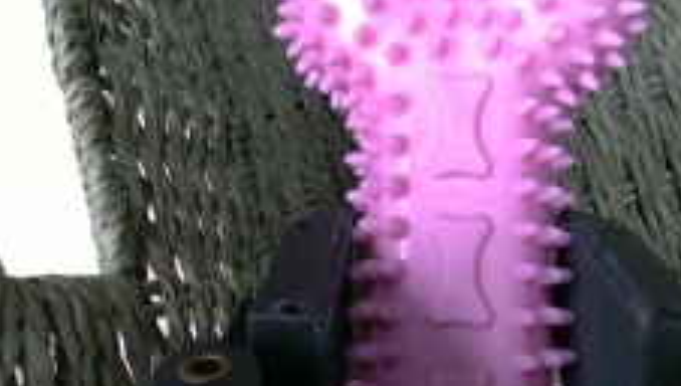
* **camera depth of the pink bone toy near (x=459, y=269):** 7.7 centimeters
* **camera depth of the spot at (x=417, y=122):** 8.3 centimeters
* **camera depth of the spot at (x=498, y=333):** 7.5 centimeters
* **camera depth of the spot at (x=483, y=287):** 7.6 centimeters
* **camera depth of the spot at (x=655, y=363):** 6.5 centimeters
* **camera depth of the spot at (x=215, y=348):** 7.0 centimeters
